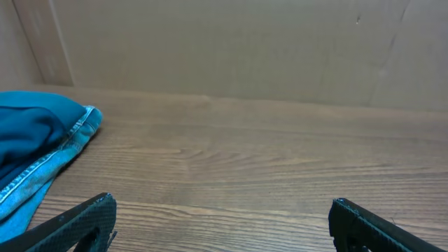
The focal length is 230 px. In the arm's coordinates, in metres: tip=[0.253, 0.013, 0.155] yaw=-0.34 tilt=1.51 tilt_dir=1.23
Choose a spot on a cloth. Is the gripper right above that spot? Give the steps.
Cloth: at (22, 194)
Spot straight below the gripper: below the image
Gap right in the image ≈ -0.233 m
Gap up in the image ≈ 0.128 m
Image right, in the arm's axes = (cos(yaw), sin(yaw)) = (cos(-0.34), sin(-0.34)) = (0.943, -0.333)
Image up, in the arm's axes = (-sin(yaw), cos(yaw)) = (0.333, 0.943)
Move = gap right * image right + gap up * image up = -0.233 * (0.943, -0.333) + 0.128 * (0.333, 0.943) = (-0.177, 0.198) m
New position = tip + move = (0.253, 0.013) + (-0.177, 0.198) = (0.076, 0.211) m
Distance to move = sqrt((-0.177)^2 + 0.198^2) = 0.266 m
Lined up (within 0.02 m)? 0.266 >= 0.02, so no
